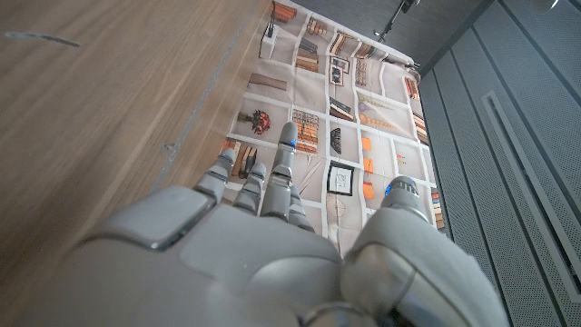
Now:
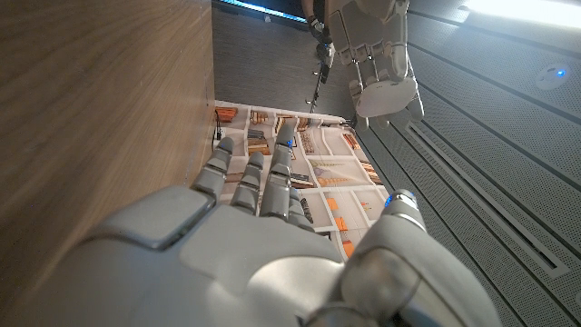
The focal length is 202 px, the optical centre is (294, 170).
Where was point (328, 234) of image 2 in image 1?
[351, 170]
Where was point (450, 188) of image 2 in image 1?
[503, 180]
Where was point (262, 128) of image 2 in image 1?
[317, 41]
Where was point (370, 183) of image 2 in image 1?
[415, 140]
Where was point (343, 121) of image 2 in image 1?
[411, 63]
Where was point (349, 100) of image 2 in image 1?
[427, 46]
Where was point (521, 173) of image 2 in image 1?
out of view
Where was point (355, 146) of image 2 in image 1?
[413, 95]
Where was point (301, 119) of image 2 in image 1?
[364, 45]
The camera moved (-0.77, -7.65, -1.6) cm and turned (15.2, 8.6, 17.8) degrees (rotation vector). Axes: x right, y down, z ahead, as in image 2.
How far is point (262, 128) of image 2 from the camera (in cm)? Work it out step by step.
Match in image 1: (317, 41)
Lens distortion: small, but non-square pixels can throw off triangulation
Depth ≈ 114.0 cm
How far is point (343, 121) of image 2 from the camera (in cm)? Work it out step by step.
Match in image 1: (411, 63)
Lens distortion: small, but non-square pixels can throw off triangulation
Depth ≈ 139.5 cm
